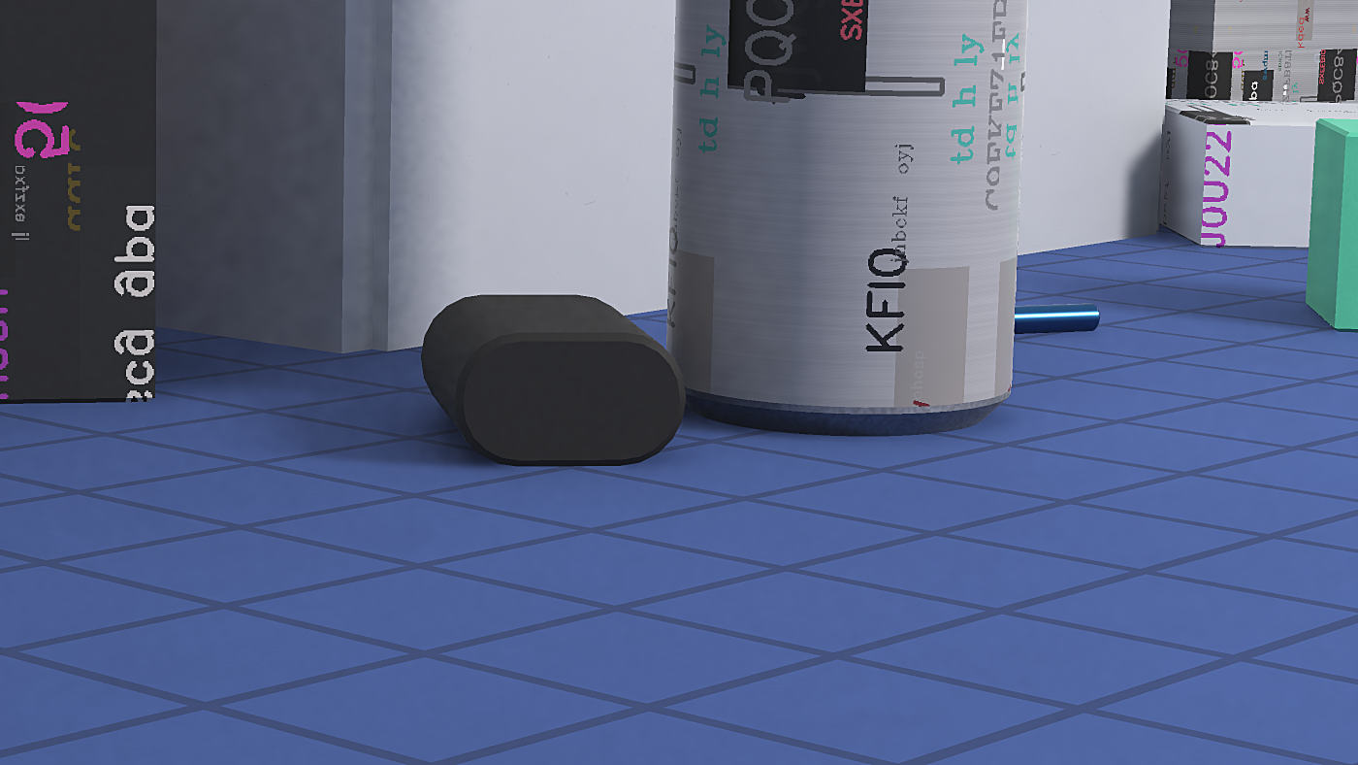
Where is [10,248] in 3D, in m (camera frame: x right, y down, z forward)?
(-0.099, -0.020, 0.483)

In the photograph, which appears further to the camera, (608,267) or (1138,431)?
(608,267)

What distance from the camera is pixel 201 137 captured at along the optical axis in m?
0.561

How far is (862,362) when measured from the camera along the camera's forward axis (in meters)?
0.474

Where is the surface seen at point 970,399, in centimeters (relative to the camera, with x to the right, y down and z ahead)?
(4.3, 0.3, 48.2)

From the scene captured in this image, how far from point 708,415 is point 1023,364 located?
8.6 centimetres

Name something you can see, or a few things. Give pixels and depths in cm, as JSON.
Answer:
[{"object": "charger", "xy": [552, 381], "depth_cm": 44.6}]

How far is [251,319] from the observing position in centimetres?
55.8

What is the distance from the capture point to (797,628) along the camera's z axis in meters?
0.356

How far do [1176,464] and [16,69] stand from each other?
0.178 metres

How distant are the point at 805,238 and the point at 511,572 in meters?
0.108

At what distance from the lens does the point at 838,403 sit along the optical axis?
47.5cm

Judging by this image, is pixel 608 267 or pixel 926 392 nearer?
pixel 926 392

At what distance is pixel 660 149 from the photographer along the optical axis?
607 millimetres

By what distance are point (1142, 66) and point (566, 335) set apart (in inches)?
13.33

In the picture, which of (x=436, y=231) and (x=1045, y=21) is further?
(x=1045, y=21)

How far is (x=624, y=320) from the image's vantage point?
46.2 cm

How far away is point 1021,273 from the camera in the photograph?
68.6cm
